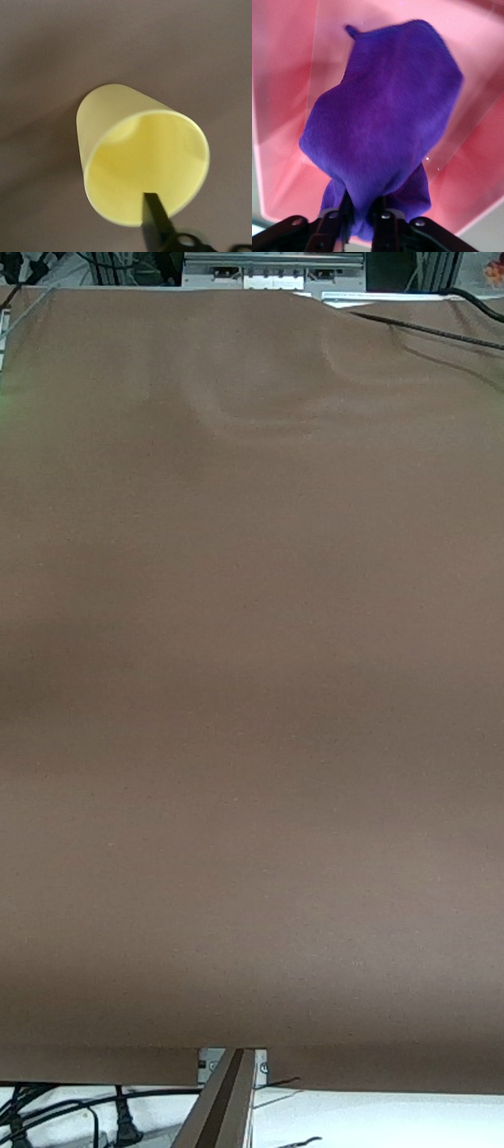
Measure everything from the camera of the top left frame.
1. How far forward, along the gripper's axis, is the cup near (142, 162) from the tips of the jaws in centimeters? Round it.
7
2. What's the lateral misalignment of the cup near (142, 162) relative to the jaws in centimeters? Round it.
5 right
